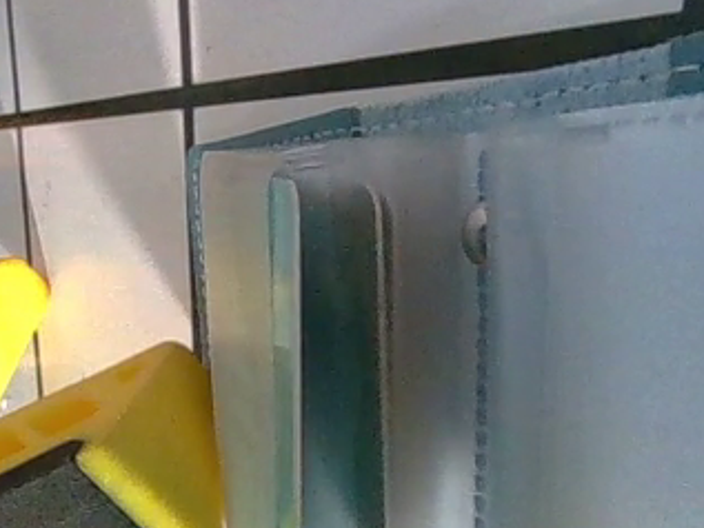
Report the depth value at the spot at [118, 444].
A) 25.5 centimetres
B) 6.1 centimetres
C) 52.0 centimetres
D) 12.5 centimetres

D) 12.5 centimetres

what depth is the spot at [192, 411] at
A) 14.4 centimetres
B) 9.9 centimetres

A) 14.4 centimetres

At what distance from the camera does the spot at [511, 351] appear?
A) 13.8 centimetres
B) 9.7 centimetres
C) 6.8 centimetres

B) 9.7 centimetres

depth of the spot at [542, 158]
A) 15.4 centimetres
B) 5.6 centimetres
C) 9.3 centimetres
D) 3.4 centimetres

C) 9.3 centimetres

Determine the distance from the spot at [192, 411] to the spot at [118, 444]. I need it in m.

0.020 metres.

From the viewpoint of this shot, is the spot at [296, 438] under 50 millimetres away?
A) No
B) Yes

A) No

